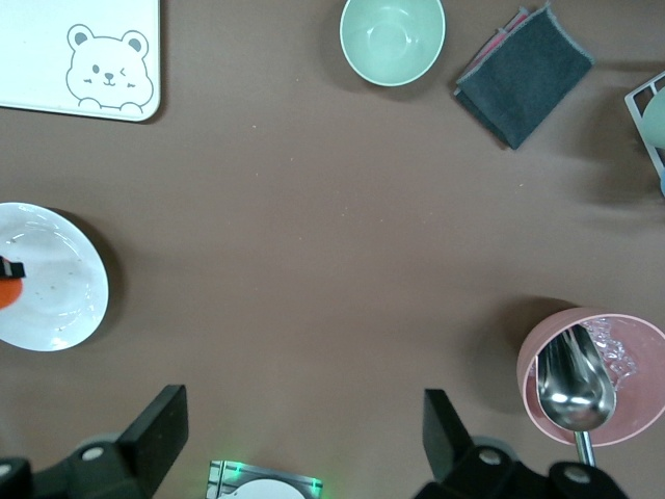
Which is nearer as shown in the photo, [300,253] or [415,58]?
[415,58]

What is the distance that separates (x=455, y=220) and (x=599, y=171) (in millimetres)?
200

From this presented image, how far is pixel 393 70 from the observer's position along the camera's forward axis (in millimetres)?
501

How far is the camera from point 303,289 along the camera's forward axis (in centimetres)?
59.5

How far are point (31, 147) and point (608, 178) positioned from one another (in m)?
0.79

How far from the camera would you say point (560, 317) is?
1.748 feet

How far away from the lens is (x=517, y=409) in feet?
2.09

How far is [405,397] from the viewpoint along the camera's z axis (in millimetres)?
637

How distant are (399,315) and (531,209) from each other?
0.24 metres

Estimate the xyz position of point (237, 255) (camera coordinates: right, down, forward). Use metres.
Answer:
(-0.142, 0.006, 0.585)

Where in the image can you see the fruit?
(7, 293)

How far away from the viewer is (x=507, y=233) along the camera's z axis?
564mm

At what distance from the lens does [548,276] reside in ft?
1.90

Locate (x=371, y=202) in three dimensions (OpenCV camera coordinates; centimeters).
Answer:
(5.0, -6.8, 55.9)

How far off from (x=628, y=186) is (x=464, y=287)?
0.26 metres

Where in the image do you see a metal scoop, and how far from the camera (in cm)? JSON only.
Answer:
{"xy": [592, 381], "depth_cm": 54.8}

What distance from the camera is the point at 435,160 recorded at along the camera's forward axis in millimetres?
541

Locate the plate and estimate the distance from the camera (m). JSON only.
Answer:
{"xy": [63, 287], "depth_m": 0.598}

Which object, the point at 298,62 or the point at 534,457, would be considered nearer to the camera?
the point at 298,62

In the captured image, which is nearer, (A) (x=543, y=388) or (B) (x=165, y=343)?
(A) (x=543, y=388)
